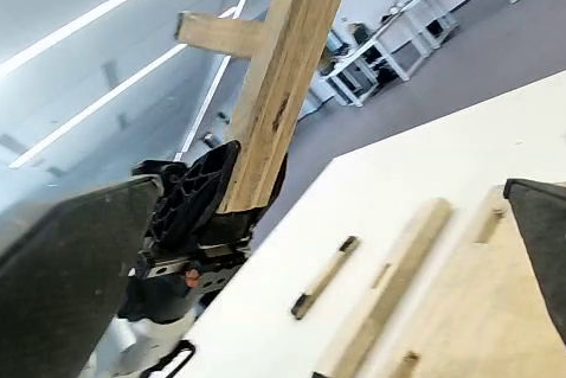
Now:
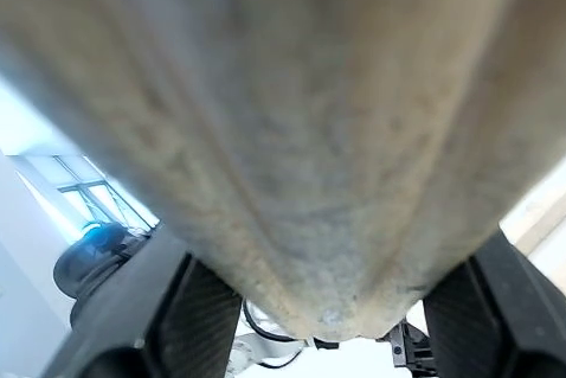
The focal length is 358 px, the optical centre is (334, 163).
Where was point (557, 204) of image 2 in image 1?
[431, 217]
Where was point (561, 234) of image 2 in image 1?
[439, 244]
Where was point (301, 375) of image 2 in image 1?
out of view
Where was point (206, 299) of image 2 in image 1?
on the gripper
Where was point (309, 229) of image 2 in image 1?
out of view
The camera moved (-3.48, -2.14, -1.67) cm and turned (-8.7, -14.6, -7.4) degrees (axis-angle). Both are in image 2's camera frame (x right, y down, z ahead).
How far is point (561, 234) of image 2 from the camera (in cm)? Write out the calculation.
In image 1: (439, 244)
Lens distortion: small
Corrected for the turn = (439, 244) rotated by (8.7, 14.6, 7.4) degrees = (535, 214)
Shift in x = 535 − 561 = -26 px
Pixels from centre = 535 − 334 = 201 px
Depth = (focal length × move right − pixels from centre × move ahead) ÷ shift = (358 × (-3.48) − 201 × (-1.67)) ÷ (-26) = (-1245.84 − (-335.67)) ÷ (-26) = -910.17 ÷ (-26) = 35.0 cm
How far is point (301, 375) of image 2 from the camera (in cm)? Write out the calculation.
In image 1: out of view, so can't triangulate
Depth by eye ≈ 43.7 cm
